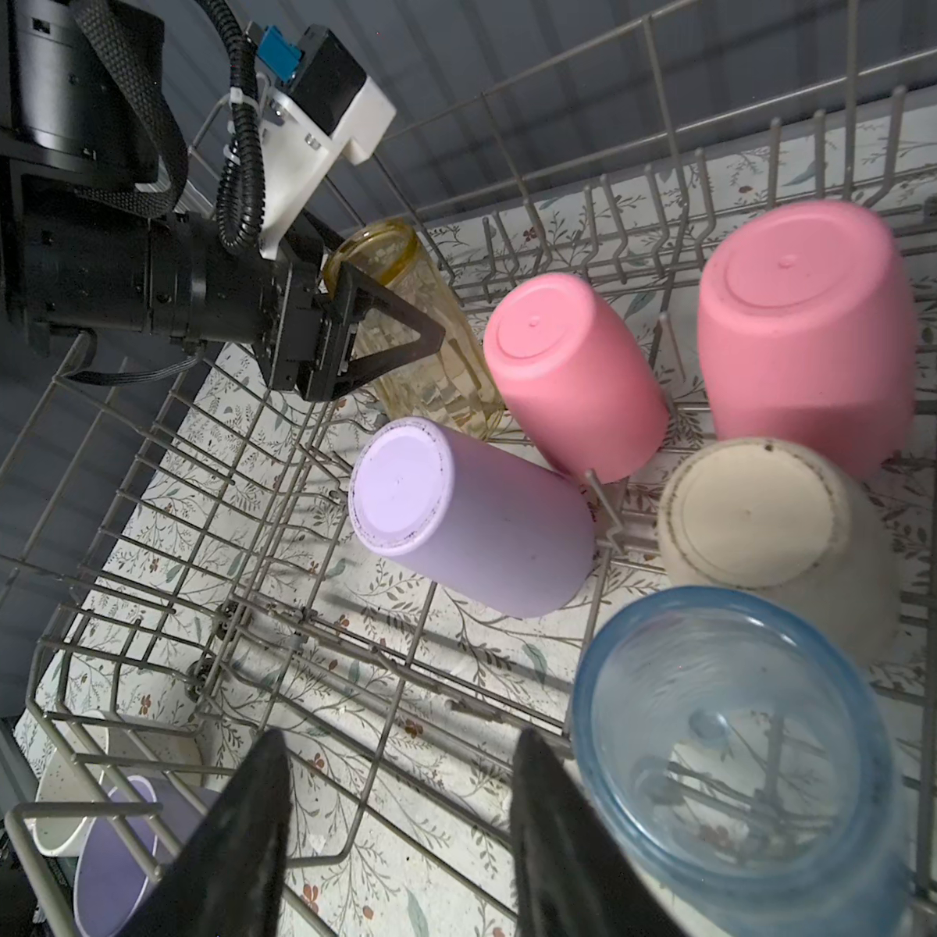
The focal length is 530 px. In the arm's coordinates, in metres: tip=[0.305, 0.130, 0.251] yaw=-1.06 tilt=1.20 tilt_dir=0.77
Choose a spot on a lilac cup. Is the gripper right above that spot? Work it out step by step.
Lilac cup: pixel (471, 515)
Spot straight below the gripper: (664, 832)
Gap right in the picture: about -0.020 m
Gap up in the picture: about 0.098 m
Picture right, in the arm's axes = (cos(yaw), sin(yaw)) = (cos(-1.06), sin(-1.06)) = (0.489, -0.872)
Picture up, in the arm's axes = (-sin(yaw), cos(yaw)) = (0.872, 0.489)
Move = gap right * picture right + gap up * picture up = -0.020 * (0.489, -0.872) + 0.098 * (0.872, 0.489) = (0.076, 0.065) m
New position = tip + move = (0.305, 0.130) + (0.076, 0.065) = (0.381, 0.195) m
Length of the move = sqrt(0.076^2 + 0.065^2) = 0.100 m
Lined up (within 0.02 m)? 0.100 >= 0.02, so no
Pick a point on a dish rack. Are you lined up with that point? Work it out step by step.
Dish rack: pixel (398, 700)
Spot straight below the gripper: (664, 832)
Gap right in the picture: about -0.146 m
Gap up in the picture: about 0.074 m
Picture right, in the arm's axes = (cos(yaw), sin(yaw)) = (cos(-1.06), sin(-1.06)) = (0.489, -0.872)
Picture up, in the arm's axes = (-sin(yaw), cos(yaw)) = (0.872, 0.489)
Move = gap right * picture right + gap up * picture up = -0.146 * (0.489, -0.872) + 0.074 * (0.872, 0.489) = (-0.007, 0.163) m
New position = tip + move = (0.305, 0.130) + (-0.007, 0.163) = (0.298, 0.293) m
Length of the move = sqrt((-0.007)^2 + 0.163^2) = 0.163 m
Lined up (within 0.02 m)? 0.163 >= 0.02, so no
